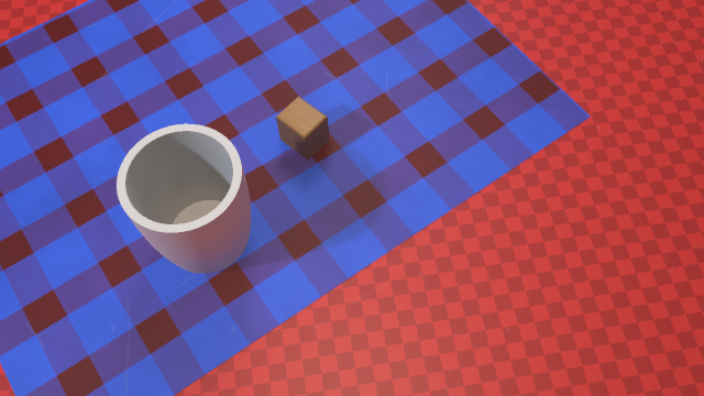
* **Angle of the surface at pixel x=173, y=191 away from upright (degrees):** 8
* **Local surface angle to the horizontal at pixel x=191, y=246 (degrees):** 88
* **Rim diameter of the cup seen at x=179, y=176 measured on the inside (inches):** 2
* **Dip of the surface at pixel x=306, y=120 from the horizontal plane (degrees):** 0
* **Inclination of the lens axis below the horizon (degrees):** 62
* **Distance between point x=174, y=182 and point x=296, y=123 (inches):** 3
